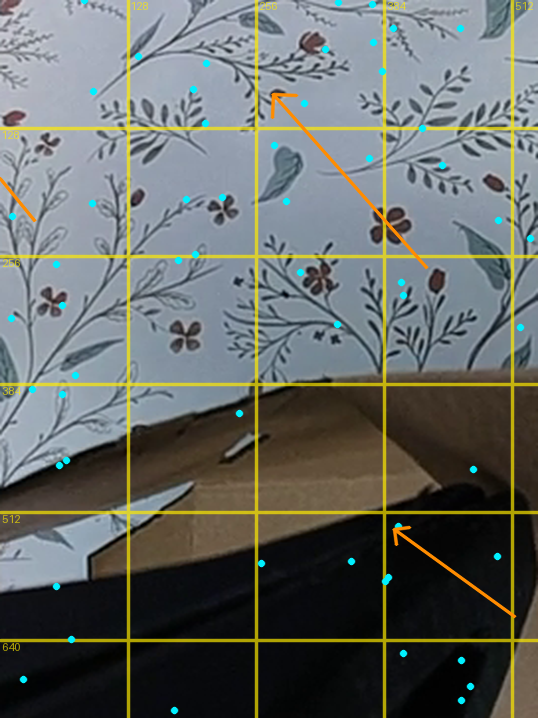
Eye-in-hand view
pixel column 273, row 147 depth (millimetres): 276
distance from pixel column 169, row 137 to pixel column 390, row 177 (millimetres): 97
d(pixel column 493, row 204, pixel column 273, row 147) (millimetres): 94
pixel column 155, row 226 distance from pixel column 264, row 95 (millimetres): 74
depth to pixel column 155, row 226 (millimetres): 278
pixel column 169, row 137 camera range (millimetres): 283
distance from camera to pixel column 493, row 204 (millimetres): 261
